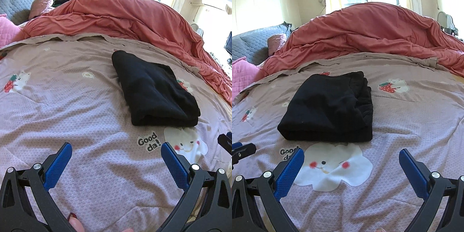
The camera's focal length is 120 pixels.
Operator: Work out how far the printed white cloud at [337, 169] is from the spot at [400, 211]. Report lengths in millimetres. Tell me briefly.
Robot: My estimate is 111 millimetres.
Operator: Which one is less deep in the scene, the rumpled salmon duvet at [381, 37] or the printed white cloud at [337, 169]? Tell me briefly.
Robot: Pretty sure it's the printed white cloud.
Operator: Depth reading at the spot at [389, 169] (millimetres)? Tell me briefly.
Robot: 155 millimetres.
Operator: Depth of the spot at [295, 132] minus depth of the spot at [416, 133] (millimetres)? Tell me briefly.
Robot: It's 33 millimetres farther away.
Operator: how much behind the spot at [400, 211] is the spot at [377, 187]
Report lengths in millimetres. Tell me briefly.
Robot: Looks like 36 millimetres.
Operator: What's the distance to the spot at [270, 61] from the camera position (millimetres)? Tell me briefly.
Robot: Around 666 millimetres.
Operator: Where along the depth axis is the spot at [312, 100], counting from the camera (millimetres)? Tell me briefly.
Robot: It's 252 millimetres away.
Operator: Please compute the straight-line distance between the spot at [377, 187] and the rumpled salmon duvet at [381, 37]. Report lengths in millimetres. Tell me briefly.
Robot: Best guess: 705 millimetres.
